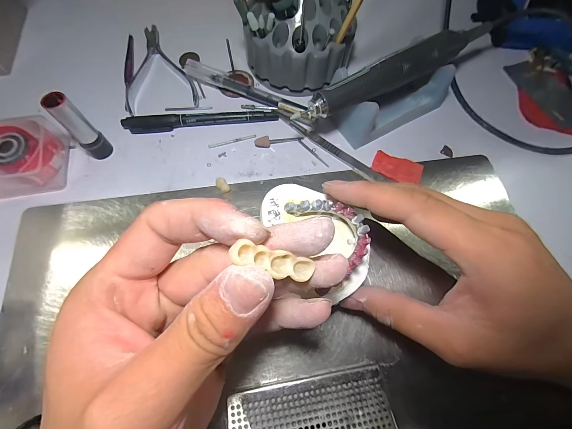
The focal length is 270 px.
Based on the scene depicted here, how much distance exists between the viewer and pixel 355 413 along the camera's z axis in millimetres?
165

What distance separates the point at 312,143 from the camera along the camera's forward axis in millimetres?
252

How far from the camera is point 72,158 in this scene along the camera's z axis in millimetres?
238

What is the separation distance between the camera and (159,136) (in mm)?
250

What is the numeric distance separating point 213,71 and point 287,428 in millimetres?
295

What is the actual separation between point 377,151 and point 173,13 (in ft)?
1.017

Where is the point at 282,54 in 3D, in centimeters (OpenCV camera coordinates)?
(-0.3, -13.8, 23.5)

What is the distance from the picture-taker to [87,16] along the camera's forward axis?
324 mm

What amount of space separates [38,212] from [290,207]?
21.0 cm

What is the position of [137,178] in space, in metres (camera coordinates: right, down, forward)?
(-0.128, -0.031, 0.235)

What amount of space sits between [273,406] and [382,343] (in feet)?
0.270

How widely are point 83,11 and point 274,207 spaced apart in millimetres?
365

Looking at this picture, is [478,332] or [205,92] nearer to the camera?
[478,332]

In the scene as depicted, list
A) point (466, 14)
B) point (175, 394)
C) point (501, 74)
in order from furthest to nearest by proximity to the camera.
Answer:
point (466, 14) > point (501, 74) > point (175, 394)

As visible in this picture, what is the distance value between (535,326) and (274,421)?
14.7cm

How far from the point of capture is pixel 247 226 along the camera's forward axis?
0.092 meters

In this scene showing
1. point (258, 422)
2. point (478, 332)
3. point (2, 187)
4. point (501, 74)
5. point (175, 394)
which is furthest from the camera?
point (501, 74)

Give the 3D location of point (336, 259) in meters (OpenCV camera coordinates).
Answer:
(0.020, 0.017, 0.106)

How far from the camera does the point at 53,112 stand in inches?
7.55

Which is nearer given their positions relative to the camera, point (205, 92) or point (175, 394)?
point (175, 394)

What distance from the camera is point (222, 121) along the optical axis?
0.253 m

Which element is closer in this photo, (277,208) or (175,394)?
(175,394)

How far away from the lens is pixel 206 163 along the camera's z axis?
241 millimetres
